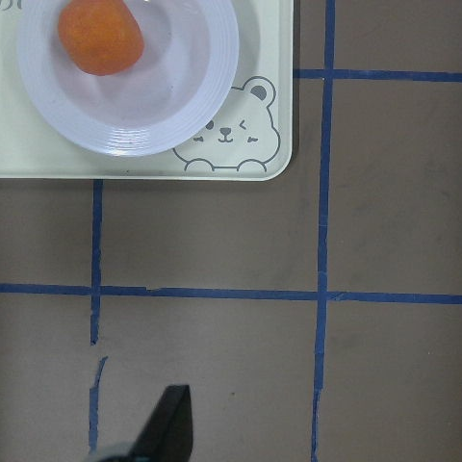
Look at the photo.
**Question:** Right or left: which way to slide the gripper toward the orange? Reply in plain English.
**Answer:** Compared with the jaws, the orange is off to the left.

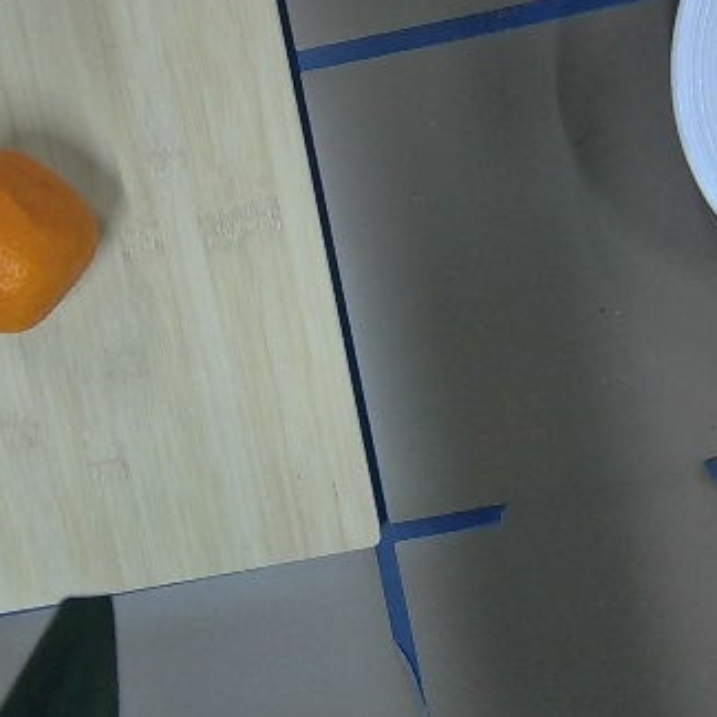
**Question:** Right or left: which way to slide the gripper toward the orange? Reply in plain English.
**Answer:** Compared with the jaws, the orange is off to the left.

